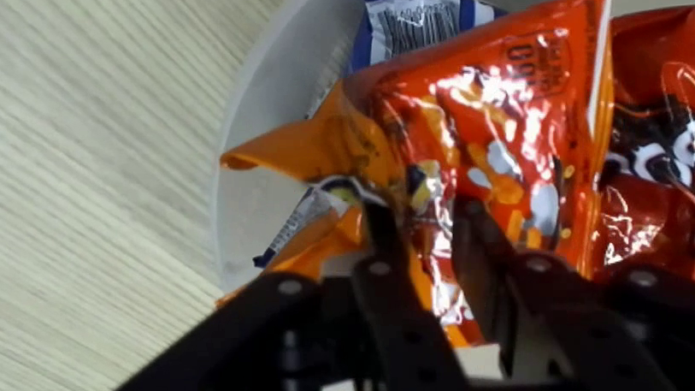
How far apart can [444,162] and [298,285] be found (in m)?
0.055

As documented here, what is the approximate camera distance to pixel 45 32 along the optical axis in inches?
9.14

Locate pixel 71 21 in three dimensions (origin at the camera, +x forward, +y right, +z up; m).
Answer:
(0.233, -0.106, 0.067)

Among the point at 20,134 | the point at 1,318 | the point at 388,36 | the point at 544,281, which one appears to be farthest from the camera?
the point at 1,318

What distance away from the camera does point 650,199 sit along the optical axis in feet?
0.647

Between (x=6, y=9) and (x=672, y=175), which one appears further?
(x=6, y=9)

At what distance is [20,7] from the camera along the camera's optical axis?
0.741ft

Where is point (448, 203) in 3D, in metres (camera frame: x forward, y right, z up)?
(0.159, 0.025, -0.002)

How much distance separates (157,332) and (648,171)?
23.2 centimetres

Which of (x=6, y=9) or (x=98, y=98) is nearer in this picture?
(x=6, y=9)

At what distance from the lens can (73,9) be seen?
0.757 ft

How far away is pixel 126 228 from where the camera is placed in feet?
0.919

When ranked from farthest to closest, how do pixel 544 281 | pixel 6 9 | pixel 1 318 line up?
pixel 1 318 → pixel 6 9 → pixel 544 281

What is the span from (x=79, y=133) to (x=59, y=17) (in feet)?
0.157

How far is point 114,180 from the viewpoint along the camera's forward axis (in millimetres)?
267

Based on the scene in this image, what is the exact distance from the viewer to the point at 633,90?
194 mm

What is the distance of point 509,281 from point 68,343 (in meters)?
0.252

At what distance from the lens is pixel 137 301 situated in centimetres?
29.9

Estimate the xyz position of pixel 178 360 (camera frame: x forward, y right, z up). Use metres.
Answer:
(0.098, -0.027, -0.026)

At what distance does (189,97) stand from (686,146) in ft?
0.596

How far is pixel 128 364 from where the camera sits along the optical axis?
1.039 ft

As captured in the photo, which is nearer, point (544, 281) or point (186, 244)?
point (544, 281)
